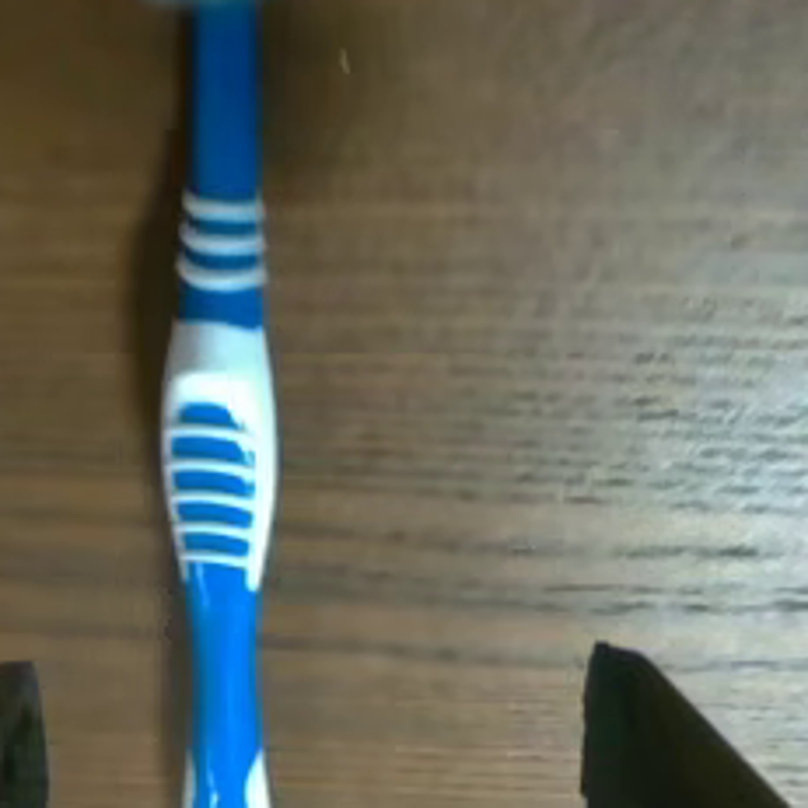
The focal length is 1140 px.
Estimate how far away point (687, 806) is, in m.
0.069
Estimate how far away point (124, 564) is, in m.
0.153
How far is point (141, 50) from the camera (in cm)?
11.9
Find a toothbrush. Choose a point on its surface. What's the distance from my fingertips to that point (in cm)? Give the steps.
Where the fingertips would meet: pixel (270, 724), depth ~ 9.5 cm
Toothbrush: pixel (218, 397), depth ~ 13.3 cm
Forward = object depth - fingertip depth = 13.3 - 9.5 = 3.8 cm
Right of the fingertips ~ -0.6 cm
Down from the fingertips ~ -2.4 cm
Straight-line distance = sqrt(forward**2 + right**2 + down**2) = sqrt(3.8**2 + (-0.6)**2 + (-2.4)**2) = 4.5 cm
